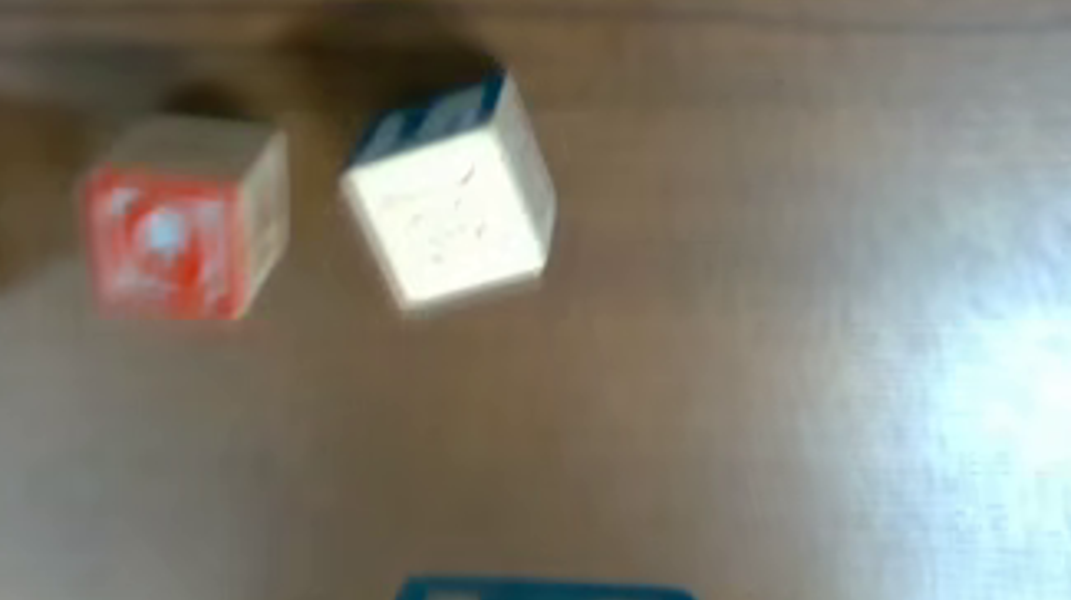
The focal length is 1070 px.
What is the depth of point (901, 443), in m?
0.250
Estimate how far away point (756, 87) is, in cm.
21.0
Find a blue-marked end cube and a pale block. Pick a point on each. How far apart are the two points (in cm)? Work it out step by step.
Blue-marked end cube: at (449, 113), depth ≈ 20.5 cm
Pale block: at (449, 192), depth ≈ 19.9 cm
Difference in the image plane ≈ 1.6 cm
Depth difference = 20.5 − 19.9 = 0.6 cm
Distance = √(difference in the image plane² + depth difference²) = √(1.6² + 0.6²) = 1.7 cm
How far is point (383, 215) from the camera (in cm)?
20.3
